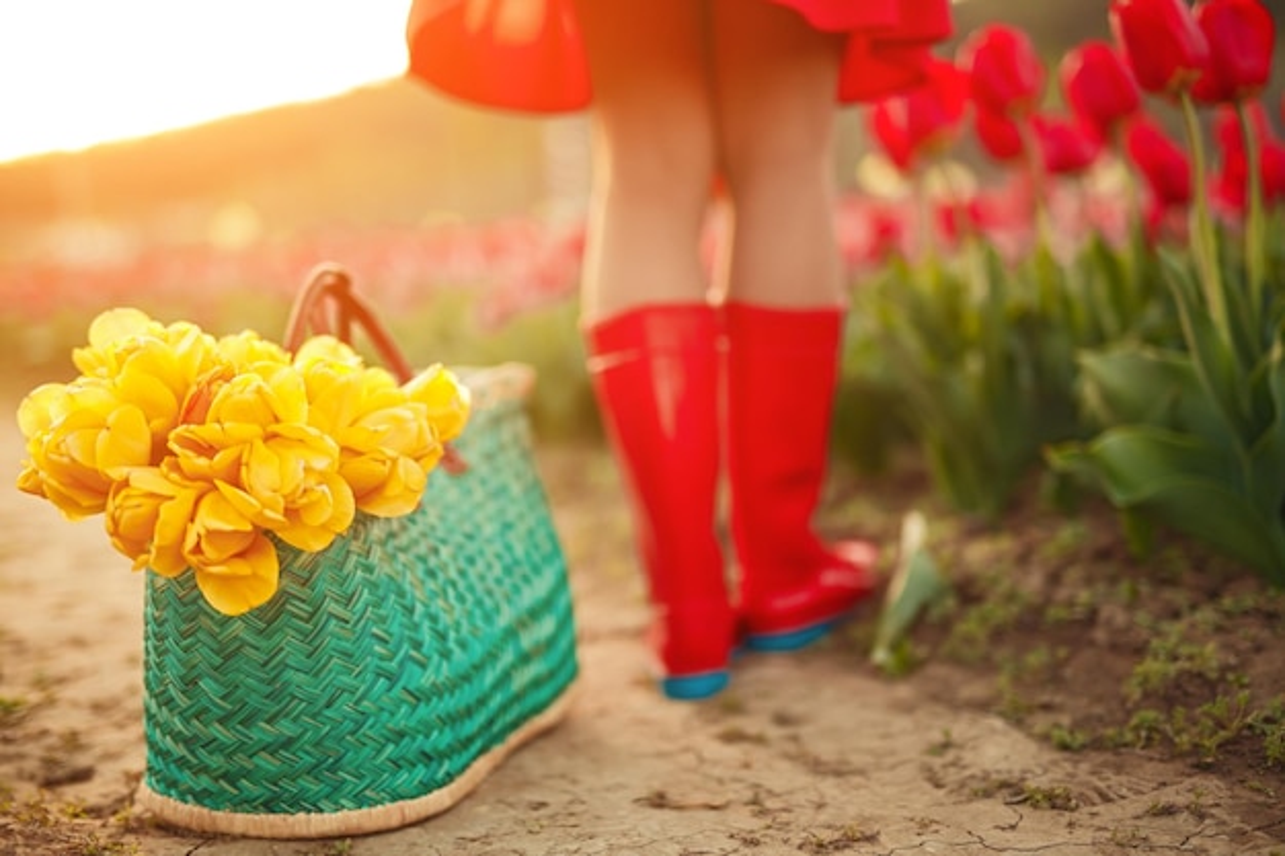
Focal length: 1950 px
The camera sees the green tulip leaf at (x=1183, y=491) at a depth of 1.577 m.
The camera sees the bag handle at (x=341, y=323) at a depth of 1.543 m.
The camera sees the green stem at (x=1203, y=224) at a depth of 1.614 m.
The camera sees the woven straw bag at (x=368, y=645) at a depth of 1.379 m.
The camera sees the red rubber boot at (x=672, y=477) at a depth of 1.654 m.
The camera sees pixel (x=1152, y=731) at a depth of 1.498 m.
